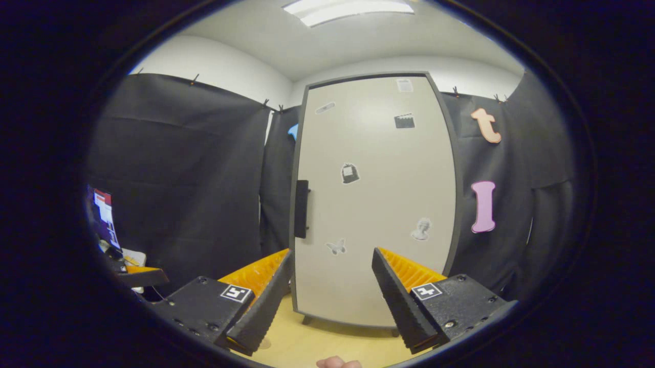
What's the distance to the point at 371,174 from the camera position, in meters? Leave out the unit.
0.319
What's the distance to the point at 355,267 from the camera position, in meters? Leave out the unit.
0.314
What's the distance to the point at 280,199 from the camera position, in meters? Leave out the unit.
1.060
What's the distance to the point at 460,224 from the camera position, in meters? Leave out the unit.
0.234
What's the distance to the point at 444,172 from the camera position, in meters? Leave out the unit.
0.257
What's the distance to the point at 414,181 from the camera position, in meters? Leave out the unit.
0.282
